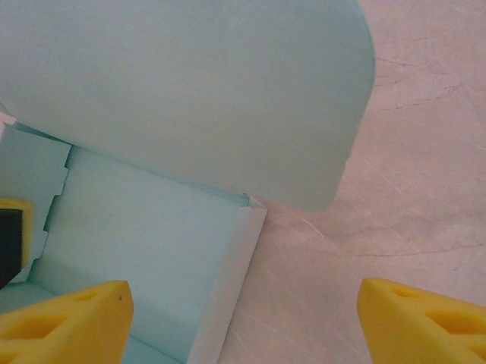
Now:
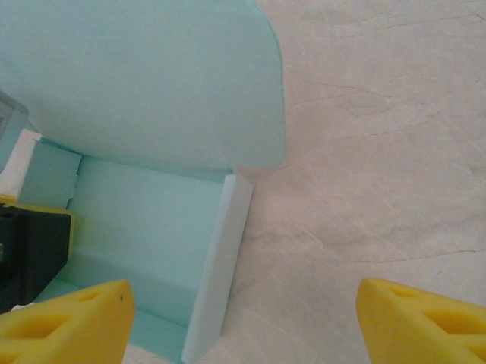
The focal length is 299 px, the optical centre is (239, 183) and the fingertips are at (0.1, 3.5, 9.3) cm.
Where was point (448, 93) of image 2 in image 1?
[473, 61]
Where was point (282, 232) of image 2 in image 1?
[276, 221]
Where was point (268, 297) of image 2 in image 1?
[259, 294]
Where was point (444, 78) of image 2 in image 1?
[469, 43]
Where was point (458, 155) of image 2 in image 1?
[482, 135]
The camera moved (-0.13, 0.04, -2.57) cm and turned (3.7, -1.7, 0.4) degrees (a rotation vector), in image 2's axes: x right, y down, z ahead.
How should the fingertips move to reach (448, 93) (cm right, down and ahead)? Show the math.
Match in image 1: (473, 61)
Lens distortion: small
With the camera's turn undone = (473, 61) rotated by (-3.7, 1.7, -0.4) degrees = (481, 79)
Parallax in x = 481 - 448 = 33 px
Pixels from centre = 481 - 239 = 242 px
Depth = (focal length * move right - pixels from centre * move ahead) / parallax = (299 * (-0.13) - 242 * (-2.57)) / 33 = (-38.87 - (-621.94)) / 33 = 583.07 / 33 = 17.7 cm
Right of the camera = (x - centre x) * depth / focal length = (448 - 239) * 17.7 / 299 = 12.4 cm
Down from the camera = (y - centre y) * depth / focal length = (93 - 183) * 17.7 / 299 = -5.3 cm
Offset = (right, down, depth) - fingertips = (12.4, -5.3, 17.7) - (0.1, 3.5, 9.3) = (12.3, -8.8, 8.4) cm
If I closed now, would that point be between the fingertips? no
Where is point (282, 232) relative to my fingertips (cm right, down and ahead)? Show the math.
Match in image 1: (276, 221)
Lens distortion: small
With the camera's turn undone = (276, 221) rotated by (-3.7, 1.7, -0.4) degrees = (286, 241)
Parallax in y = 241 - 232 = 9 px, too small to triangulate
Depth: about 18.8 cm
Right of the camera = (x - centre x) * depth / focal length = (282 - 239) * 18.8 / 299 = 2.7 cm
Down from the camera = (y - centre y) * depth / focal length = (232 - 183) * 18.8 / 299 = 3.1 cm
Offset = (right, down, depth) - fingertips = (2.7, 3.1, 18.8) - (0.1, 3.5, 9.3) = (2.6, -0.4, 9.5) cm
If I closed now, would that point be between the fingertips? no
